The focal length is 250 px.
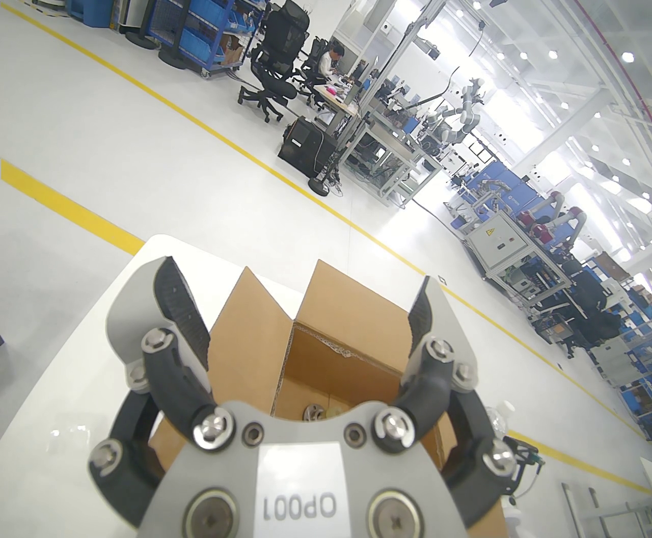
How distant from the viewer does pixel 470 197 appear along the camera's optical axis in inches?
219.11

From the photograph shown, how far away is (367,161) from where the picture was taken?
3.805m

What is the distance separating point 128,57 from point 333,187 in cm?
238.5

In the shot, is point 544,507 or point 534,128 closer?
point 544,507

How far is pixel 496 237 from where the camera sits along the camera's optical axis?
13.509ft

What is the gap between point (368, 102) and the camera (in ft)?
9.976

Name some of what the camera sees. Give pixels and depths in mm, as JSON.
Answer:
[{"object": "box", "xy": [337, 356], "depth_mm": 399}]

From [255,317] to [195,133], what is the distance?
221.7 centimetres

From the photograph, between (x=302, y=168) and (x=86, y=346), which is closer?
(x=86, y=346)

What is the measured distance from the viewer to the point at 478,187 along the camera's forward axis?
5.403 metres

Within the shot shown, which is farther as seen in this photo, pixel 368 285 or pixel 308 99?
pixel 308 99

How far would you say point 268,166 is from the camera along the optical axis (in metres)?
2.327

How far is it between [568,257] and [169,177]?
5802 millimetres

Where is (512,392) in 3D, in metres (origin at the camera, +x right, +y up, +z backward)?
(2.030, -1.278, -2.313)

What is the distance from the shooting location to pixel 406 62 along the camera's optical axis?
190.32 inches

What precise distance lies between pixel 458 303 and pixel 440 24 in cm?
589.8

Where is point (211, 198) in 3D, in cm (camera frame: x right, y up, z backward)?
(-65.6, 44.4, -161.8)

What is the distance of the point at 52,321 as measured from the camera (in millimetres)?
765
